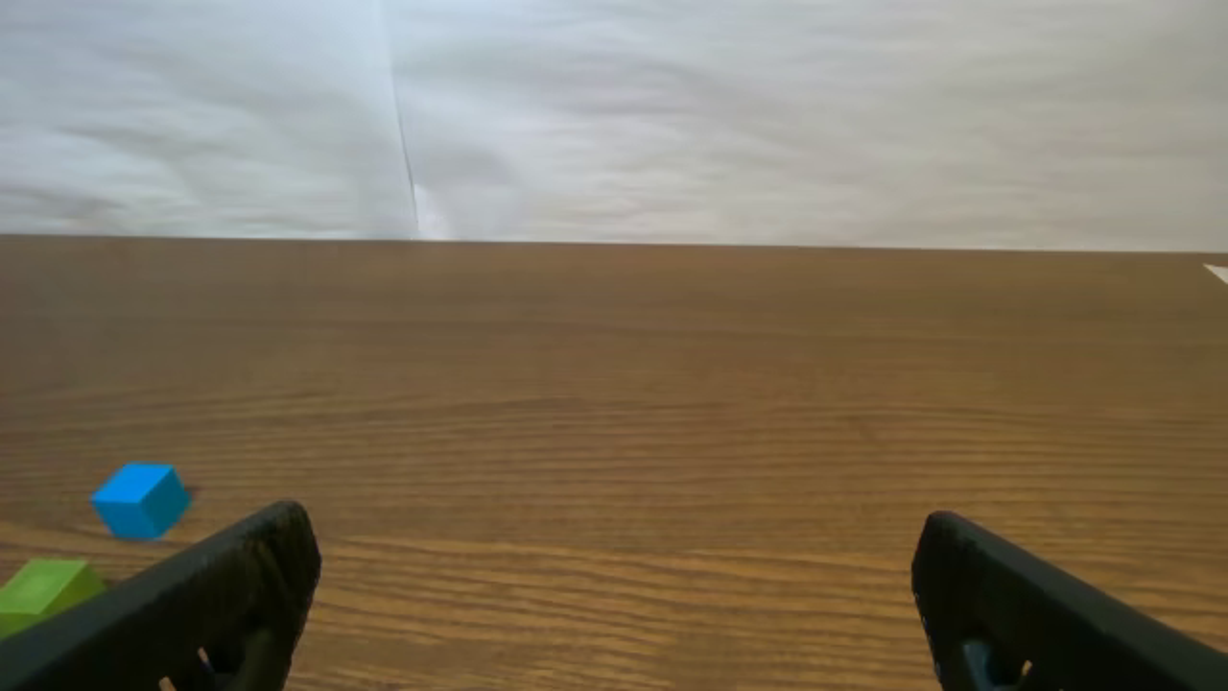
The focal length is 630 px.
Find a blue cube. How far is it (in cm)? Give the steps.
Position in the image: (142, 500)
Edges: (115, 473), (168, 526)
Apparent span = sqrt((168 - 115)**2 + (526 - 473)**2) = 75 px
Actual span ~ 3.9 cm
Distance = focal length * actual span / apparent span = 630 * 3.9 / 75 = 32.8 cm
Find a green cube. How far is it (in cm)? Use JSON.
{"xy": [52, 584], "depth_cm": 26.7}
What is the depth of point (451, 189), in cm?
61.8
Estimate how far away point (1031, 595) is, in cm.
7.3
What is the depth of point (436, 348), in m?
0.474
